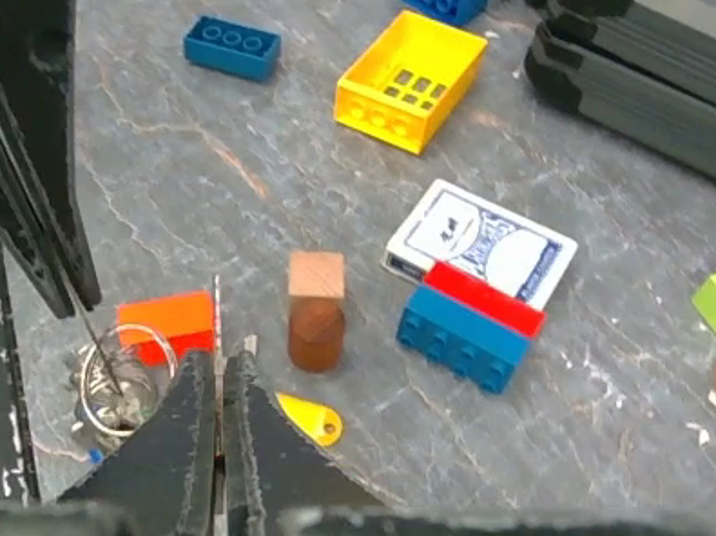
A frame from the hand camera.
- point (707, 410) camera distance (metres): 0.438
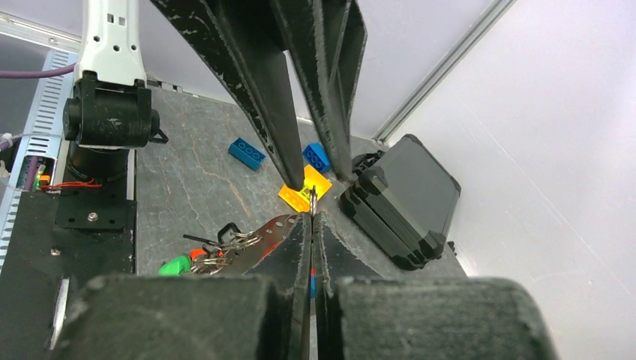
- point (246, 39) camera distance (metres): 0.128
